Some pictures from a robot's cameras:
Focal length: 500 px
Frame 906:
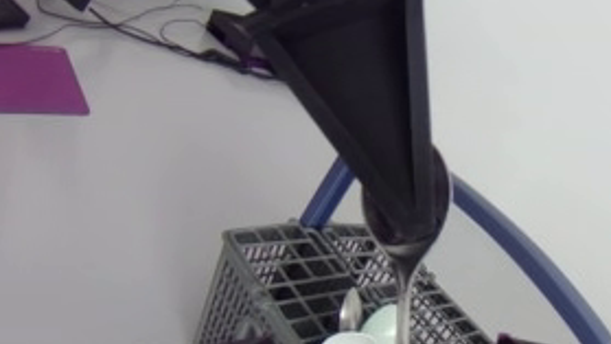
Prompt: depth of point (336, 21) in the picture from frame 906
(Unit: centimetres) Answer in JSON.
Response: {"value_cm": 13}

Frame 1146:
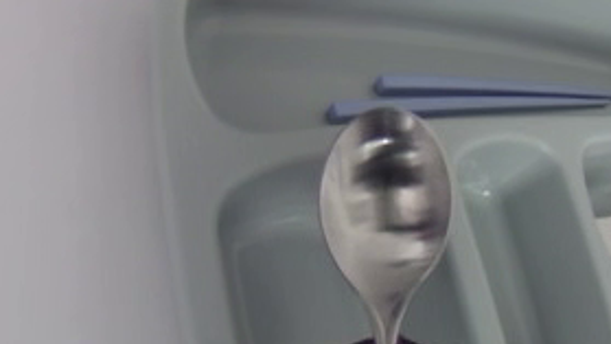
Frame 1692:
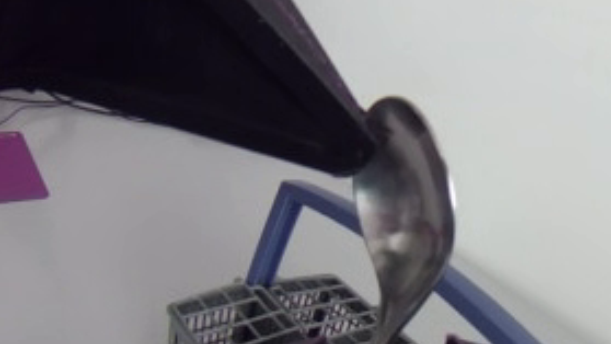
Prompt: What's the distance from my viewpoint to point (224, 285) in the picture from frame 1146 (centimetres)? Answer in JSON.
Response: {"value_cm": 11}

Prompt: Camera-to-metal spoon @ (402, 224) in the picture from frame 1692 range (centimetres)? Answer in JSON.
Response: {"value_cm": 10}

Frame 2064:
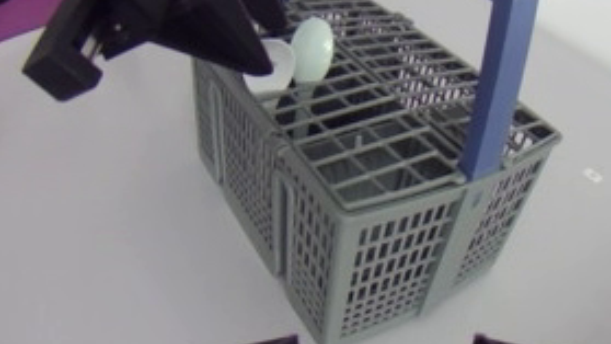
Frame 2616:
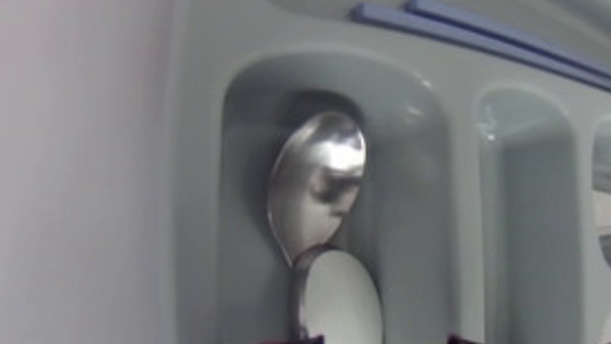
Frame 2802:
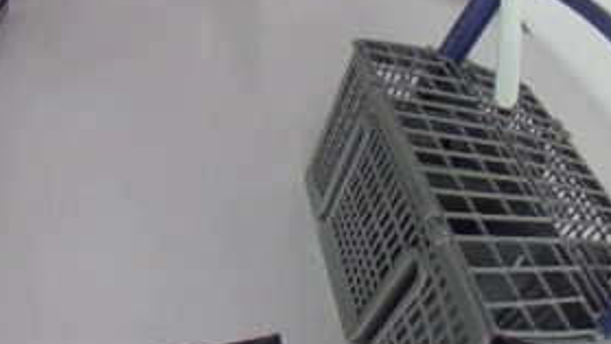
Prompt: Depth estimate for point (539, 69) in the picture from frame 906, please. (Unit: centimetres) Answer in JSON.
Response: {"value_cm": 74}

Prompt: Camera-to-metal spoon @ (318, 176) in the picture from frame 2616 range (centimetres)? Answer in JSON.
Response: {"value_cm": 13}

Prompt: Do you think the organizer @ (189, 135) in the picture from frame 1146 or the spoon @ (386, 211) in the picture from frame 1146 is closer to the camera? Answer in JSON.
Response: {"value": "spoon"}

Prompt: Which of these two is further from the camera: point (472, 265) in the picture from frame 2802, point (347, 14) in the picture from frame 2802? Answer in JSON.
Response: {"value": "point (347, 14) in the picture from frame 2802"}

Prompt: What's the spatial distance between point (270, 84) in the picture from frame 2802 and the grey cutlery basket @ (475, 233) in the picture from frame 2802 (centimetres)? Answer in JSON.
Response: {"value_cm": 31}

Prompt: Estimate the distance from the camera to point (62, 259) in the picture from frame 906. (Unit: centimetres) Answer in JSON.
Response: {"value_cm": 39}

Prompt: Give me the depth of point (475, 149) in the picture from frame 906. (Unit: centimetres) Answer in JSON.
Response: {"value_cm": 83}

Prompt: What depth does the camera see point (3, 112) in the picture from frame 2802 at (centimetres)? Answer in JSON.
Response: {"value_cm": 35}

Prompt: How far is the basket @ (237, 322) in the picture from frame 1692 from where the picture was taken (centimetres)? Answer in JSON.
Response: {"value_cm": 30}

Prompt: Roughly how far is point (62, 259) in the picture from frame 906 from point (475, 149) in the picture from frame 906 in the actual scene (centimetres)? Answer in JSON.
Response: {"value_cm": 68}

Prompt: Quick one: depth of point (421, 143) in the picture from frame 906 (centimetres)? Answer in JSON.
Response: {"value_cm": 14}

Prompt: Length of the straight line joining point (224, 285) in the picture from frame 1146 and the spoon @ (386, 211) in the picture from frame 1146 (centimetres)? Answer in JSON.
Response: {"value_cm": 4}

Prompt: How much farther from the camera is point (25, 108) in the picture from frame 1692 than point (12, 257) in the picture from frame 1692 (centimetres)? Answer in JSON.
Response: {"value_cm": 41}

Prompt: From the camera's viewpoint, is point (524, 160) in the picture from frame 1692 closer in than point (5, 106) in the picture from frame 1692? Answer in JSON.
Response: {"value": true}

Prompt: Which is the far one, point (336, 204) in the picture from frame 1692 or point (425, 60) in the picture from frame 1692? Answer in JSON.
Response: {"value": "point (425, 60) in the picture from frame 1692"}

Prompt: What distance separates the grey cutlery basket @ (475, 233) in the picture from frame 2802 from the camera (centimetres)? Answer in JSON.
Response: {"value_cm": 21}

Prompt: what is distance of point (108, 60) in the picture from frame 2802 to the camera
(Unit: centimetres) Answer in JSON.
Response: {"value_cm": 43}

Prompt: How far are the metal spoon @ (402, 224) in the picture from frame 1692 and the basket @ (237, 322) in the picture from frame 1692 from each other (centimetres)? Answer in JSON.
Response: {"value_cm": 23}

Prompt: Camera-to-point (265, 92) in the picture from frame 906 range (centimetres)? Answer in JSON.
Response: {"value_cm": 98}

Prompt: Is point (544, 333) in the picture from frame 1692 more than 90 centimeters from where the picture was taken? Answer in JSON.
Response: {"value": false}

